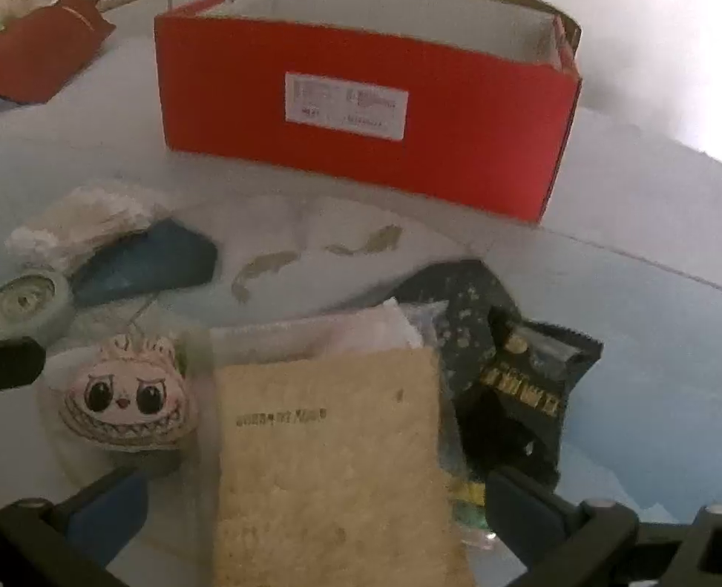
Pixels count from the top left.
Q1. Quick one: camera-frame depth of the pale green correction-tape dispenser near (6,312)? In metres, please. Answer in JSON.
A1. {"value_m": 0.235}

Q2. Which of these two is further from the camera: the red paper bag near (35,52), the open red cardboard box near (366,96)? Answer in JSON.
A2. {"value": "red paper bag"}

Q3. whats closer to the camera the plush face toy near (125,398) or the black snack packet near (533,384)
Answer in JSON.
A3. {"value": "plush face toy"}

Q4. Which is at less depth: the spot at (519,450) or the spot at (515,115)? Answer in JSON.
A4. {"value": "spot at (519,450)"}

